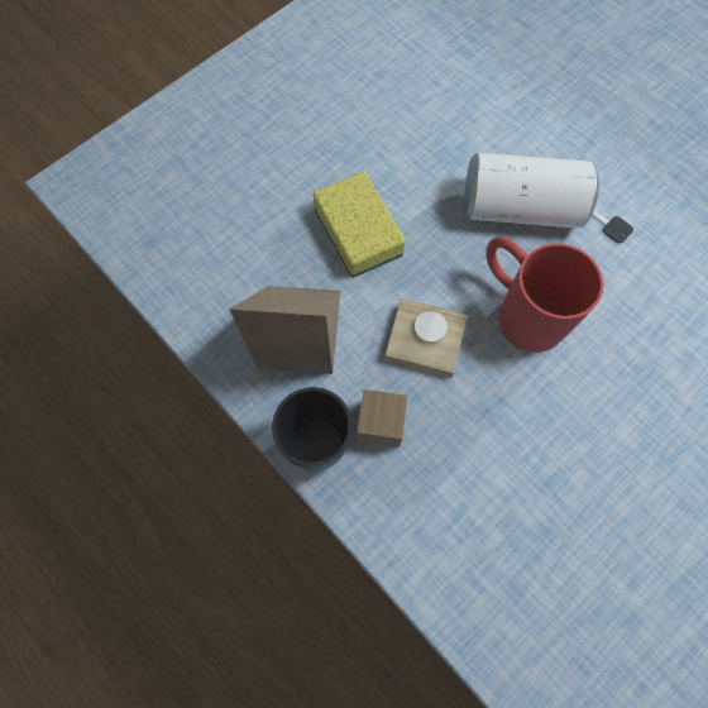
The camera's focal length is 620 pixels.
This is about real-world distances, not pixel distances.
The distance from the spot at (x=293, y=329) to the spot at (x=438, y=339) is 15.8 cm.
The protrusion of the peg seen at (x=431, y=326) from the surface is 0.6 cm.
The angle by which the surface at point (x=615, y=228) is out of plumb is 90°.
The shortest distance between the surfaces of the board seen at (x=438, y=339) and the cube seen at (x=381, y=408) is 4.0 cm.
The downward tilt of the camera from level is 70°.
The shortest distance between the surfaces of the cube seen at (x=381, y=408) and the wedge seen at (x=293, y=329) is 4.0 cm.
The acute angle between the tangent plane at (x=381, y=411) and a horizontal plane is 0°.
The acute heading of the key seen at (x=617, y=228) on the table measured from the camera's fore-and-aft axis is 46°.
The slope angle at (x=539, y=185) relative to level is 25°.
